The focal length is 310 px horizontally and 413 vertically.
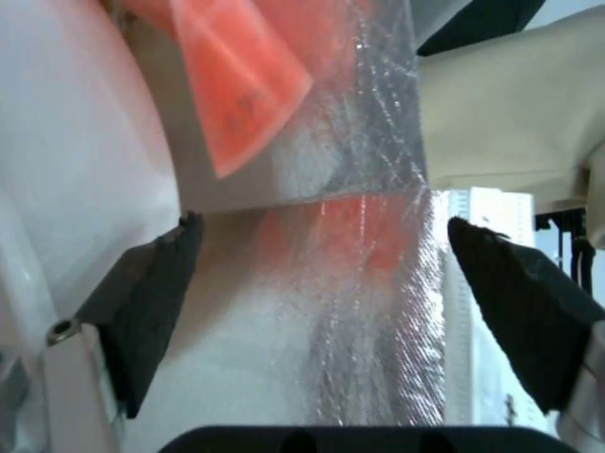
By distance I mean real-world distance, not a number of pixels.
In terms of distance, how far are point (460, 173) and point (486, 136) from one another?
7.6 centimetres

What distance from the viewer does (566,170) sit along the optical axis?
0.62 meters

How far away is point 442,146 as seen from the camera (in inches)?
27.77

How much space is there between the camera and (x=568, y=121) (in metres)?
0.60

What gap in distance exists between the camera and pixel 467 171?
68.4cm

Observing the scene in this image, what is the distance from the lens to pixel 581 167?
0.61 metres

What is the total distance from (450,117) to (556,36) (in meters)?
0.22

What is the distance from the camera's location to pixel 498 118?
2.147ft

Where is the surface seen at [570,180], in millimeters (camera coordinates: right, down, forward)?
(552, -73, 630)

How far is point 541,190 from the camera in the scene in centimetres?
66.1

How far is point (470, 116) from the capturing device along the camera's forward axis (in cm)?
68.1

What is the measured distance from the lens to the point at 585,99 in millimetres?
580

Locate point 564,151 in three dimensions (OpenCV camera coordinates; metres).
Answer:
(0.521, -0.114, 0.608)

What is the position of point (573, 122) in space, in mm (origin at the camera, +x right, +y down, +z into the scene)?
(524, -153, 593)
